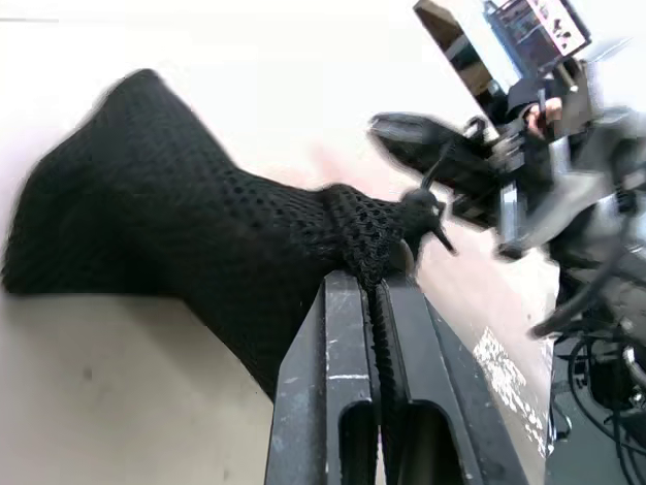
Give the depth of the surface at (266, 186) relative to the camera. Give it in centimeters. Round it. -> 12 cm
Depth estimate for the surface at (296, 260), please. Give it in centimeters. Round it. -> 10 cm
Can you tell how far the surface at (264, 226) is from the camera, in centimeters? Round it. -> 11 cm
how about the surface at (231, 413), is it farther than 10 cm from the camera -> yep
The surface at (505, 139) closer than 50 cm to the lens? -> yep
